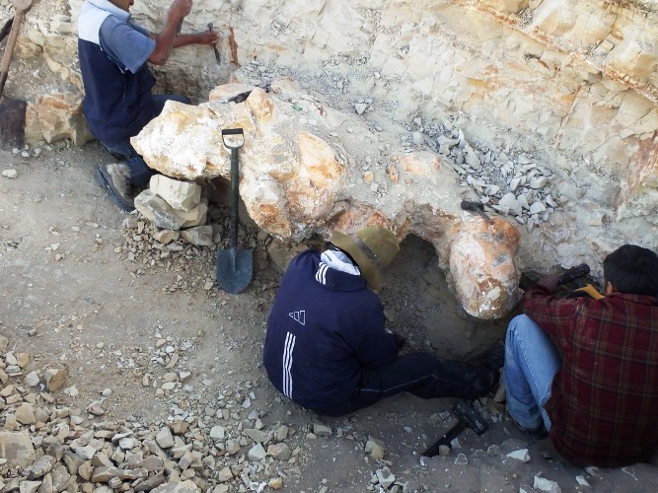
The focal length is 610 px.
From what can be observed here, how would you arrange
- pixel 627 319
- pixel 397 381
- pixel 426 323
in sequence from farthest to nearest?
pixel 426 323 > pixel 397 381 > pixel 627 319

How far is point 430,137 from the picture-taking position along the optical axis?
13.0 feet

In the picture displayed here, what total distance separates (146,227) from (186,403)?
4.41ft

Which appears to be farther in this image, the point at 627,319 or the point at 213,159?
the point at 213,159

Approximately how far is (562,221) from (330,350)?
161cm

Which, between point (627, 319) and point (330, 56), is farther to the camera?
point (330, 56)

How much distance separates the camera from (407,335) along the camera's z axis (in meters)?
4.12

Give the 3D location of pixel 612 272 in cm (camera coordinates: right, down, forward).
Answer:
(137, 13, 291)

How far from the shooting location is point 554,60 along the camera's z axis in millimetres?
3503

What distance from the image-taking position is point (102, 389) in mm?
3355

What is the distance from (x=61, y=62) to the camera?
4.50 metres

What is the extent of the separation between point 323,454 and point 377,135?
6.33ft

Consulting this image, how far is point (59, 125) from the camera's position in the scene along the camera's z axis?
14.9 feet

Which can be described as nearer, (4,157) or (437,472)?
(437,472)

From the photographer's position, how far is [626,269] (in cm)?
286

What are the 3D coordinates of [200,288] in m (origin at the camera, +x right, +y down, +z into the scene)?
(-0.85, 0.28, 4.05)

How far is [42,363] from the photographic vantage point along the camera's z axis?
11.1 ft

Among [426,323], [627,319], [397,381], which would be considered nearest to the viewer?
[627,319]

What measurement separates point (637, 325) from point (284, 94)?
2.43 meters

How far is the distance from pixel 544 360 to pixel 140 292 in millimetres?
2473

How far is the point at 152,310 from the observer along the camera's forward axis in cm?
386

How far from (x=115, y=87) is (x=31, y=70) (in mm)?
991

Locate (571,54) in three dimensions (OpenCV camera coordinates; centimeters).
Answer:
(136, -107, 337)
